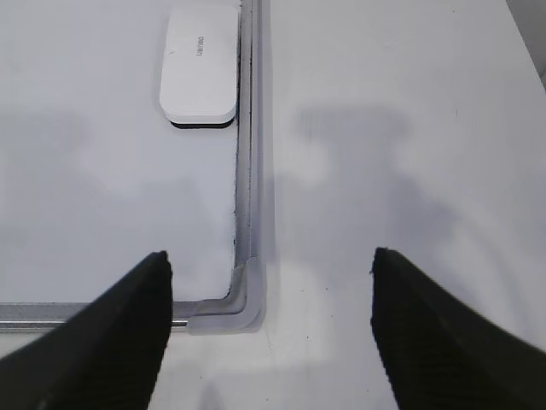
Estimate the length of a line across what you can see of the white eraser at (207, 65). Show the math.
Actual span ≈ 6.4 cm
Edge pixels: (163, 64), (237, 66)
Span in pixels = √((237 − 163)² + (66 − 64)²) = 74 px
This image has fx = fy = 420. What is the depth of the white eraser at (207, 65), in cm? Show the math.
Distance from the camera = focal length × actual span ÷ span in pixels = 420 × 6.4 ÷ 74 = 36.3 cm
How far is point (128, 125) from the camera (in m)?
0.358
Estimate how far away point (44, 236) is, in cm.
30.5
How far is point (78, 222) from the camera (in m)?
0.312
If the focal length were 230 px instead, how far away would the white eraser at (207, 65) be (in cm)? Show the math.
Distance from the camera = focal length × actual span ÷ span in pixels = 230 × 6.4 ÷ 74 = 19.9 cm
